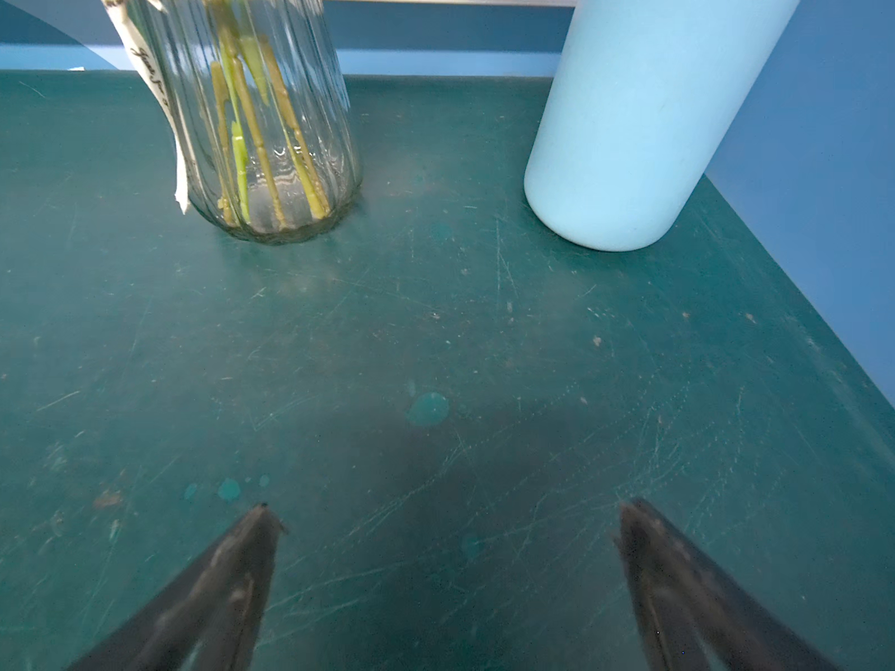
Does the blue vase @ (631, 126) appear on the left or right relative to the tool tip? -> right
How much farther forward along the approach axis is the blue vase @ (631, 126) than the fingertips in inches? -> 5.9
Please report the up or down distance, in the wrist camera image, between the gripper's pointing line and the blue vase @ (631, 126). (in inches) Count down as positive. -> -3.3
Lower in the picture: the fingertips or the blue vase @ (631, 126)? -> the fingertips
